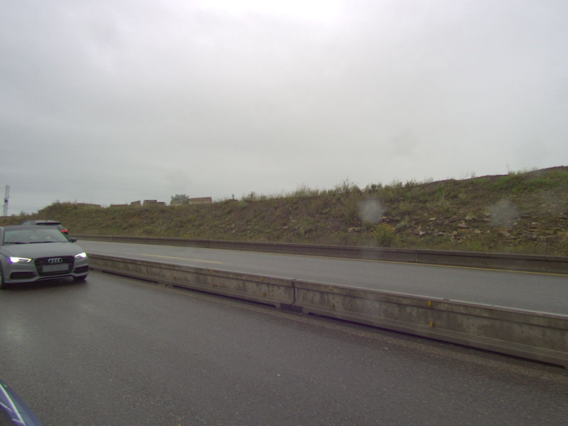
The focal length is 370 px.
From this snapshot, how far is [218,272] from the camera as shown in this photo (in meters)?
11.0

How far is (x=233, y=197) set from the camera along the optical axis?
1439 inches

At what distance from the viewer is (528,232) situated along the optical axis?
16391 mm

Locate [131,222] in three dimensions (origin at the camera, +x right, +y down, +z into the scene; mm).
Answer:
(-17011, 1076, 41944)

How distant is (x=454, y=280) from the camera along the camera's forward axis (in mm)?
8505

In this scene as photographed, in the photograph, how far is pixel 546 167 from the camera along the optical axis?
2074 centimetres

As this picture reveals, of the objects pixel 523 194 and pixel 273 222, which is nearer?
pixel 523 194

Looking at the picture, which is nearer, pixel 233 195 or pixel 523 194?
pixel 523 194

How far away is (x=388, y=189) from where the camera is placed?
2621cm

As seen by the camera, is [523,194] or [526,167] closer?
[523,194]

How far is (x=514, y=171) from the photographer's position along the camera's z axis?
21401 millimetres

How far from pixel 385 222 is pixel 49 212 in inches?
2214

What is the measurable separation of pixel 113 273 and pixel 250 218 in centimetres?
2100

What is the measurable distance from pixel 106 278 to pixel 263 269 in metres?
4.30

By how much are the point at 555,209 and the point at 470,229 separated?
3.68 meters

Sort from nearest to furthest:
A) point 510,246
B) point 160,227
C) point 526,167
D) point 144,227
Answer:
point 510,246
point 526,167
point 160,227
point 144,227

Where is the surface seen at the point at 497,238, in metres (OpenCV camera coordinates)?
(9.95, 1.16, 16.72)

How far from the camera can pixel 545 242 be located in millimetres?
13977

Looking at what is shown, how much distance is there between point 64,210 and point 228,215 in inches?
1365

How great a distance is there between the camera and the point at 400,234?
814 inches

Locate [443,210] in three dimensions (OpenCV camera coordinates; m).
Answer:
(9.15, -0.11, 20.68)

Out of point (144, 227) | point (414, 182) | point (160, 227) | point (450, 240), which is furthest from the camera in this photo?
point (144, 227)

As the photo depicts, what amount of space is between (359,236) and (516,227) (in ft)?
27.3
